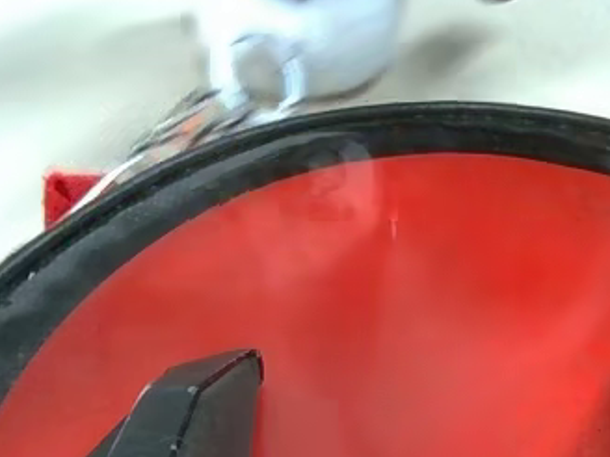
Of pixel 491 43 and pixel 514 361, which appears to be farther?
pixel 491 43

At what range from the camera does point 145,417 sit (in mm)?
78

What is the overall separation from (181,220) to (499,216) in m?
0.057

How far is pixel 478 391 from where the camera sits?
10.5 centimetres

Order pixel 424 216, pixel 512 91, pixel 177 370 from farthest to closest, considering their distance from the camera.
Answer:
pixel 512 91 → pixel 424 216 → pixel 177 370

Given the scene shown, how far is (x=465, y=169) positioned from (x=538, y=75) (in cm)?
6.4

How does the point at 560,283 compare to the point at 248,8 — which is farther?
the point at 248,8

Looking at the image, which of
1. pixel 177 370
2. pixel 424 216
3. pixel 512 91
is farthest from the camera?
pixel 512 91

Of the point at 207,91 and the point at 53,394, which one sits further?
the point at 207,91

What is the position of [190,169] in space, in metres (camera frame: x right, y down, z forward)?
(-0.021, -0.011, 0.144)

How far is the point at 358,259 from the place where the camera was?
0.125 meters

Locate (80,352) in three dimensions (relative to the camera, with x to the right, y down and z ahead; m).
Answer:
(-0.034, 0.019, 0.116)

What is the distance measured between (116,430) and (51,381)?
0.040m

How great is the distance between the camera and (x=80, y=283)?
12.7cm

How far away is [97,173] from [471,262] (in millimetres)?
98

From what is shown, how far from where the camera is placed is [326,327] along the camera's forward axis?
0.116m

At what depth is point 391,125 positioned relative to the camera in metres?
0.148

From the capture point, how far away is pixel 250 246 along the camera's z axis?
0.130 m

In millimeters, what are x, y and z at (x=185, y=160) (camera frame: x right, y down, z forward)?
(-22, -12, 145)

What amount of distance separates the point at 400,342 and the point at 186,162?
0.188 ft

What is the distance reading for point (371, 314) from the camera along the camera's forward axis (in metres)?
0.117

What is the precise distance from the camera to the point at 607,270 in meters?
0.119

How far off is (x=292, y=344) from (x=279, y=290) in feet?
0.037
